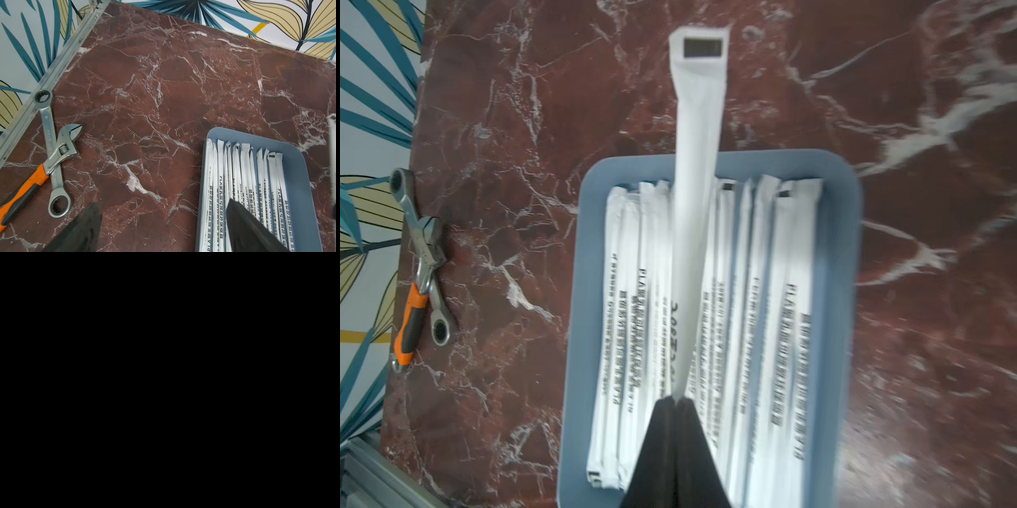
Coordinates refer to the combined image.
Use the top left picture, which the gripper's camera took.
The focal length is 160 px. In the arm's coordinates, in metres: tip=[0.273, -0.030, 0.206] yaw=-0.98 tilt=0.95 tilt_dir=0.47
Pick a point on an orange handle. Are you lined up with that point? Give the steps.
Orange handle: pixel (17, 198)
Going straight down, the gripper lands at: (145, 206)
Gap right in the image ≈ -0.195 m
Gap up in the image ≈ 0.011 m
Image right, in the arm's axes = (cos(yaw), sin(yaw)) = (cos(-0.98), sin(-0.98)) = (0.557, -0.830)
Image up, in the arm's axes = (-sin(yaw), cos(yaw)) = (0.830, 0.557)
Move = gap right × image right + gap up × image up = -0.195 × (0.557, -0.830) + 0.011 × (0.830, 0.557) = (-0.099, 0.168) m
Target = tip + move = (0.273, -0.030) + (-0.099, 0.168) = (0.174, 0.138) m
Distance to move = √((-0.099)² + 0.168²) = 0.195 m
Lined up (within 0.02 m)? 0.195 ≥ 0.02, so no
